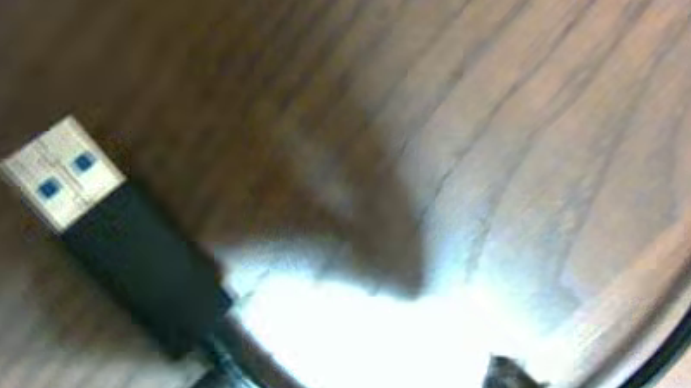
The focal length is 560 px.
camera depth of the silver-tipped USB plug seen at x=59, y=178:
8.7 cm
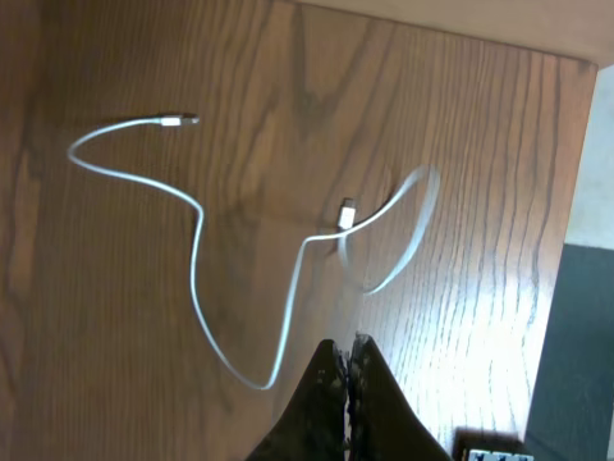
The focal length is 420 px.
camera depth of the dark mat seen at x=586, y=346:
111.7 cm
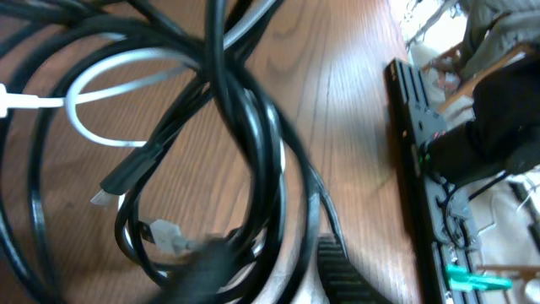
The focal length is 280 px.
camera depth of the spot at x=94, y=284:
18.0 cm
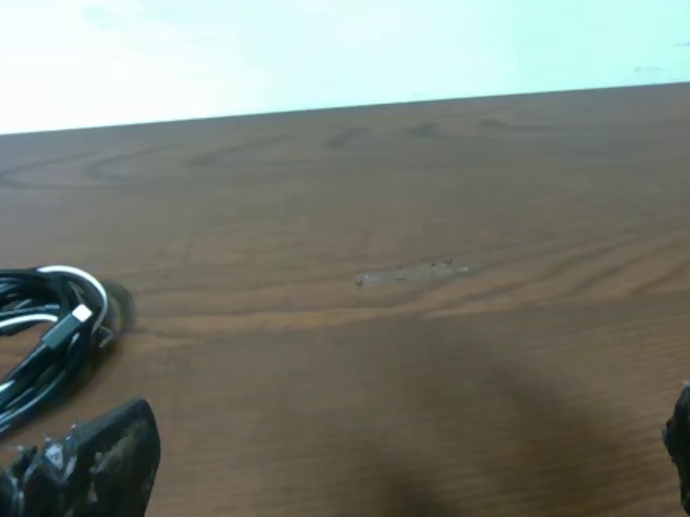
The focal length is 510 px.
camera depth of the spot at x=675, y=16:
54.1 cm
